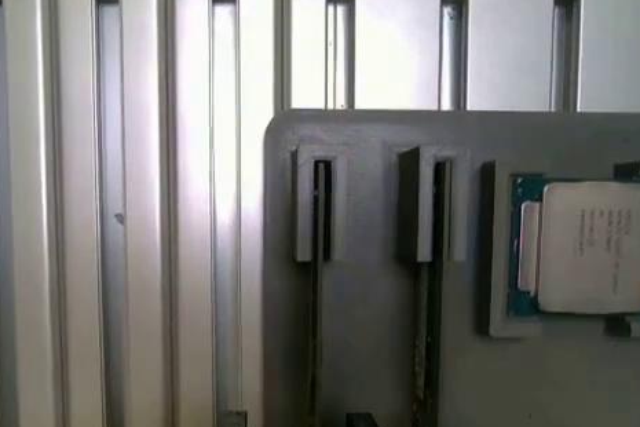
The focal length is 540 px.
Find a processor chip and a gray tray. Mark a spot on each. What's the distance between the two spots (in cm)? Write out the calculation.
Processor chip: pixel (593, 245), depth ~ 17.1 cm
Gray tray: pixel (587, 411), depth ~ 18.9 cm
Difference across the image ~ 5.8 cm
Depth difference = 18.9 - 17.1 = 1.8 cm
Total distance = sqrt(difference across the image**2 + depth difference**2) = sqrt(5.8**2 + 1.8**2) = 6.1 cm
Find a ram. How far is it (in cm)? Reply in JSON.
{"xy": [315, 345], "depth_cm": 18.5}
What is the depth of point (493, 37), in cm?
18.8
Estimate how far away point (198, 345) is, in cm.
19.6
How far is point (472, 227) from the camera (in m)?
0.183
